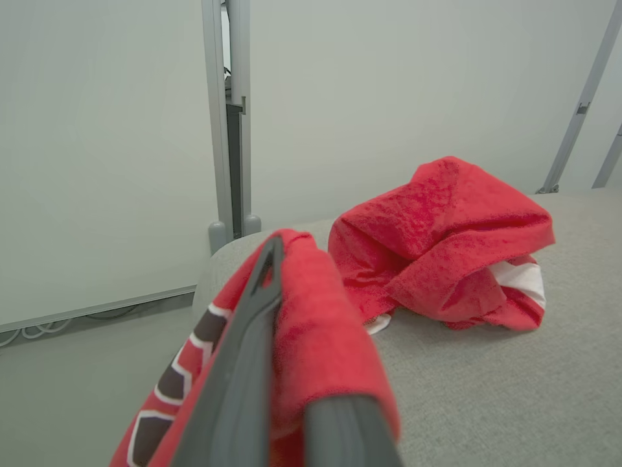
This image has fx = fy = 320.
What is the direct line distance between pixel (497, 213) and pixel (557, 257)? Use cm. 24.9 cm
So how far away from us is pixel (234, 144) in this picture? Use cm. 62.7 cm or so.
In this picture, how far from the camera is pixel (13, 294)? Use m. 0.570 m or so.
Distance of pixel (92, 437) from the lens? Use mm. I'd estimate 504 mm.
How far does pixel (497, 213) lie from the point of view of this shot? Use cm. Close to 22.3 cm.
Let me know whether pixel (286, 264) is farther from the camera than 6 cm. yes
